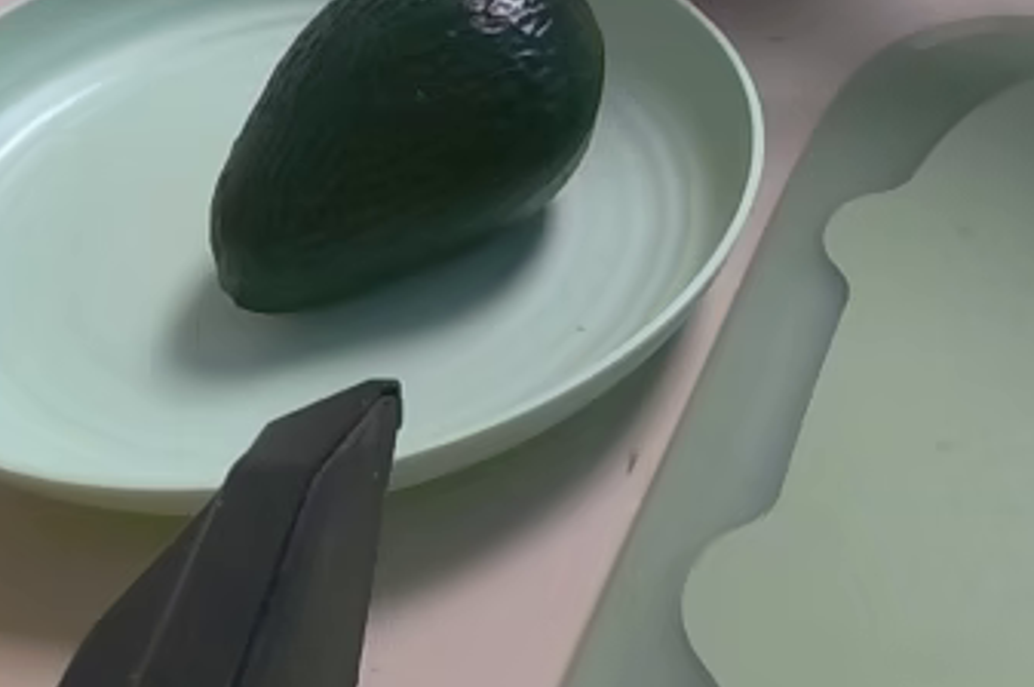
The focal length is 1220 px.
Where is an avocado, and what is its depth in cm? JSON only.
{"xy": [428, 111], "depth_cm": 22.7}
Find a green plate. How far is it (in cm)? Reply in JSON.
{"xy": [10, 295], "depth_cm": 25.5}
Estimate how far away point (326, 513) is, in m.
0.100
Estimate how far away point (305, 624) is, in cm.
9.3
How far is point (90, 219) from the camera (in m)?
0.271
